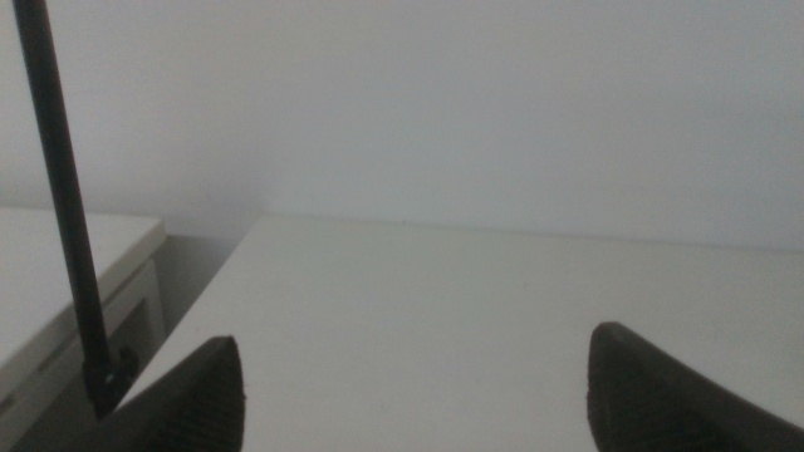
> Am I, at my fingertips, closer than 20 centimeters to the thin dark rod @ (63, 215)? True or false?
False.
